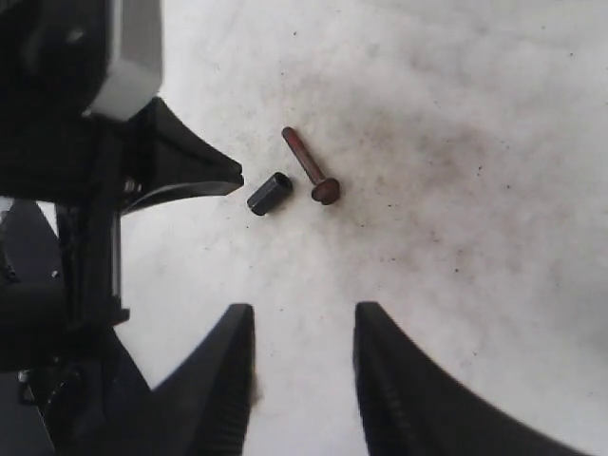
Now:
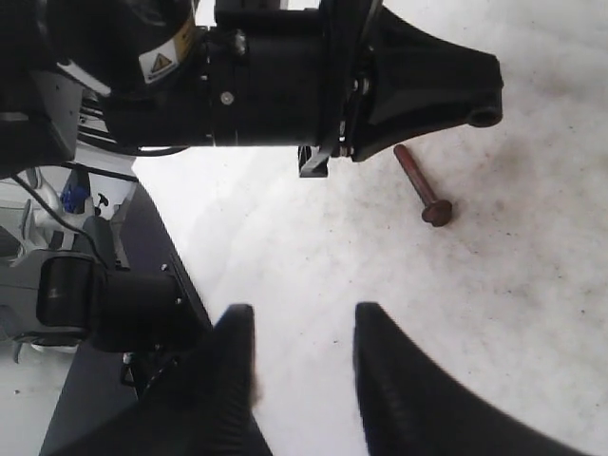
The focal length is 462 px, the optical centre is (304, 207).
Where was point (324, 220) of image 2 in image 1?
[220, 208]
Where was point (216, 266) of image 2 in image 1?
hidden
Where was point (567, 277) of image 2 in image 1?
[441, 241]
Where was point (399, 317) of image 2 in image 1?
[299, 296]
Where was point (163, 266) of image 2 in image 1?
[54, 273]
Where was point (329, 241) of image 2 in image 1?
[227, 229]
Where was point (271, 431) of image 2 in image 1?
hidden
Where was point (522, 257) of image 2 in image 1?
[403, 226]
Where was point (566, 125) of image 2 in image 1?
[431, 100]
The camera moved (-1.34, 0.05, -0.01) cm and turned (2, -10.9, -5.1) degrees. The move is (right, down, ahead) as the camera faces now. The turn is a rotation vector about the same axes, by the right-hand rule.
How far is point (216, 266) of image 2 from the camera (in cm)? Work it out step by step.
Match in image 1: hidden, so can't triangulate
Depth by eye ≈ 55.1 cm
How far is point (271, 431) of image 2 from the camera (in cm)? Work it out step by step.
Match in image 1: hidden, so can't triangulate
Depth by eye ≈ 41.8 cm
